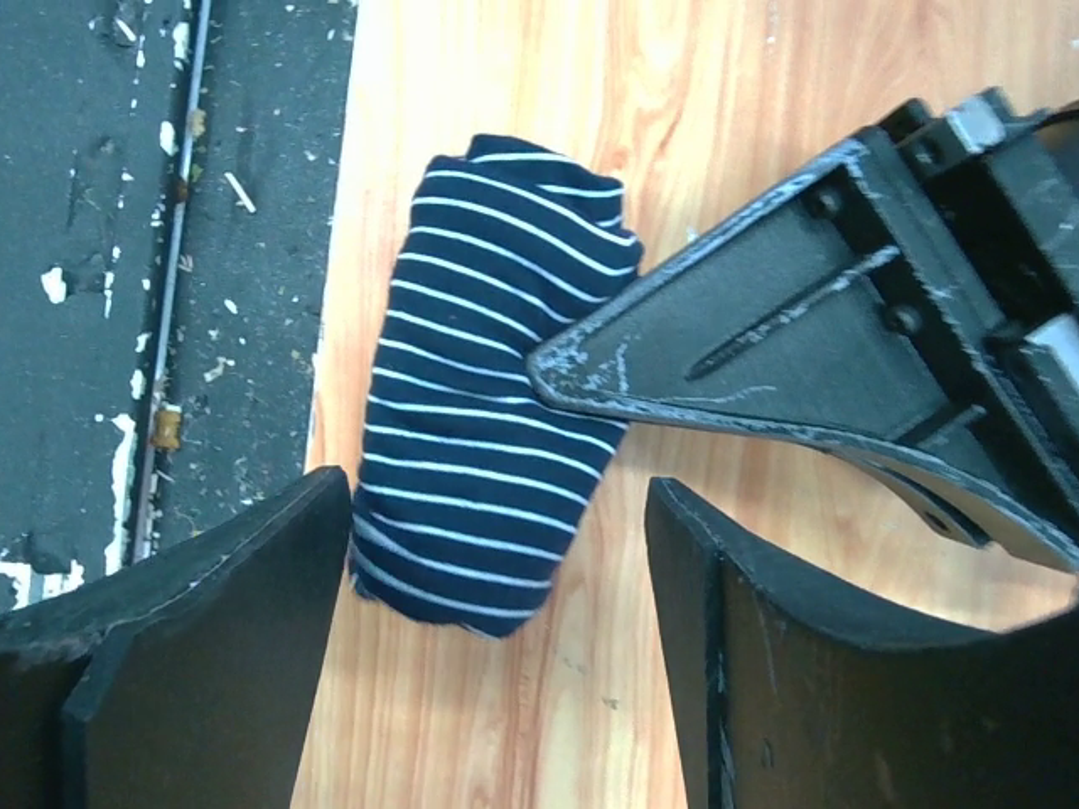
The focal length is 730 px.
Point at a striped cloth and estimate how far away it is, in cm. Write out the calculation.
Position in the image: (484, 464)
Endpoints: (452, 624), (549, 152)
Span in pixels = sqrt((549 - 452)^2 + (624 - 152)^2) = 482 px
Physical span: about 10.8 cm
Distance = focal length * physical span / span in pixels = 730 * 10.8 / 482 = 16.4 cm
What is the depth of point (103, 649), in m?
0.066
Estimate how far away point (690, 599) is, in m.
0.106
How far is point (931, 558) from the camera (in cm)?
22.9
